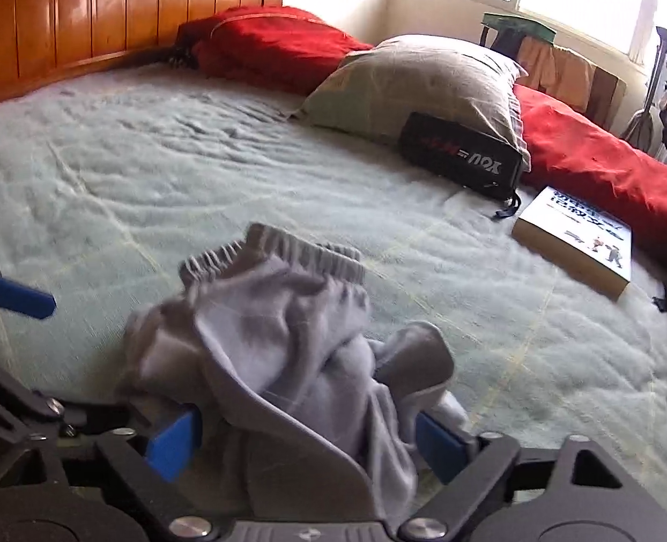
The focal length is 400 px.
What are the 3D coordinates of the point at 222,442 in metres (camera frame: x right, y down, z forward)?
(-0.050, 0.077, 0.164)

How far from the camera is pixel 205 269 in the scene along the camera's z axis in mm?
211

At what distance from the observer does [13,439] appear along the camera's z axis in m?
0.081

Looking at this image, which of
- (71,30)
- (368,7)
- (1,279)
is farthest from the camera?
(368,7)

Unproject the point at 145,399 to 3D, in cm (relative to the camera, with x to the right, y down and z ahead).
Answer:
(-9.1, 6.0, 17.0)

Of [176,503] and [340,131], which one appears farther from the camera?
[340,131]

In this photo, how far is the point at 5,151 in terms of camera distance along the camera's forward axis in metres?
0.475

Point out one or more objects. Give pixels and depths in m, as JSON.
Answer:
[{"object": "green bed", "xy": [109, 166], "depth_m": 0.459}]

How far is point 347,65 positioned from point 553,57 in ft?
4.025

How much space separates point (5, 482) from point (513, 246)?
524mm

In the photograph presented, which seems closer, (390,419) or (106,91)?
(390,419)

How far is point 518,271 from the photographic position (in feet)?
1.396

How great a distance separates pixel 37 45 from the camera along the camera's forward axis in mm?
775

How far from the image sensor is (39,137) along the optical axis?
52.4 cm

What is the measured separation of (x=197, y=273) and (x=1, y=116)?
89.9 centimetres

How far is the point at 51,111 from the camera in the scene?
656mm

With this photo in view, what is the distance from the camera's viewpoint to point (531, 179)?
2.272 feet

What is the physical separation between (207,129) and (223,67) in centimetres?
49.7
